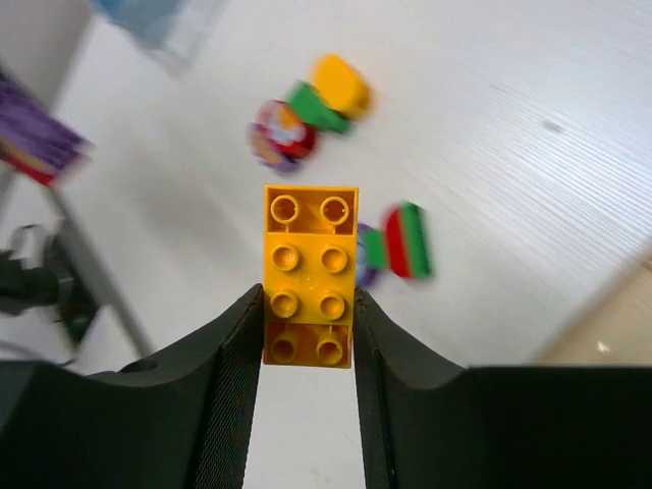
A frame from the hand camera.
Relative to the spot at pixel (x=343, y=230), how far back does the spot at pixel (x=157, y=121) sit in cm? A rough figure will do.
Answer: 43 cm
Is the distance from the camera to the spot at pixel (x=53, y=149) greater than the distance to the spot at pixel (x=287, y=301)?
Answer: Yes
Work out how much farther the spot at pixel (x=247, y=96) lies from the camera than the spot at pixel (x=329, y=247) does. Answer in cm. A rough figure will do.
Answer: 35 cm
How far is the yellow bricks at (x=311, y=275) from where the picture was taken in cm? A rough figure will do.
Answer: 13 cm
Report the depth value at the spot at pixel (x=251, y=231). Answer in cm. A rough figure will do.
Answer: 46 cm
